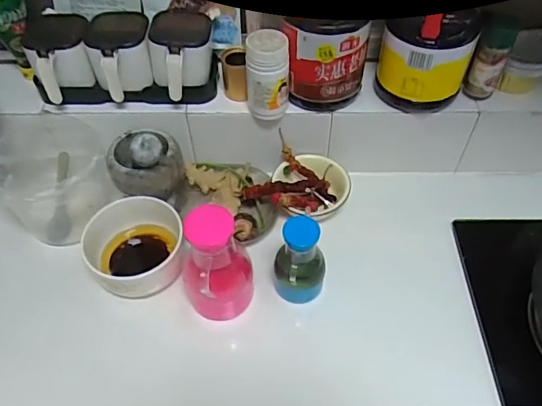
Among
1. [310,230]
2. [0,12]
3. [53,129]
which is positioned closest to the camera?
[310,230]

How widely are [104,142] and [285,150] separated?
25.2cm

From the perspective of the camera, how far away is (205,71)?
2.098 feet

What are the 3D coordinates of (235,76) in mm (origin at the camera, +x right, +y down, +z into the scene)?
(-48, -172, 644)

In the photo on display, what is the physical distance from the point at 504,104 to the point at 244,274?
1.365ft

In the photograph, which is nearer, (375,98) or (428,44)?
(428,44)

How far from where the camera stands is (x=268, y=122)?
652 mm

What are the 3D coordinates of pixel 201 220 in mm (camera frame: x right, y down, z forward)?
(-73, 18, 491)

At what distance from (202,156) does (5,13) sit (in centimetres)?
32.5

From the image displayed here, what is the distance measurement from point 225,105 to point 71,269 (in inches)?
12.29

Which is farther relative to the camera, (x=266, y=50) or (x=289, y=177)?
(x=289, y=177)

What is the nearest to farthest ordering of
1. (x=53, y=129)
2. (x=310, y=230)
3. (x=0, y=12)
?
1. (x=310, y=230)
2. (x=0, y=12)
3. (x=53, y=129)

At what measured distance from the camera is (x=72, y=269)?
0.657 m

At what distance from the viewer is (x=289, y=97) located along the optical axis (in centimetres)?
63.4

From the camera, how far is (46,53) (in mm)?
594

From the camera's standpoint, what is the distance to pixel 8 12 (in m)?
0.616

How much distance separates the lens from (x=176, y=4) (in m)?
0.658

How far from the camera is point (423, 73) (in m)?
0.587

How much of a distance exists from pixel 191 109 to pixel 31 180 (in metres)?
0.255

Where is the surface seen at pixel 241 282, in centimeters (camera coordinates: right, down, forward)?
(-3.5, 9.5, 56.2)

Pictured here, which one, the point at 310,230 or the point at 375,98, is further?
the point at 375,98

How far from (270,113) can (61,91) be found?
0.277 m

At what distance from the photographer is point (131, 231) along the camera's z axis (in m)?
0.630
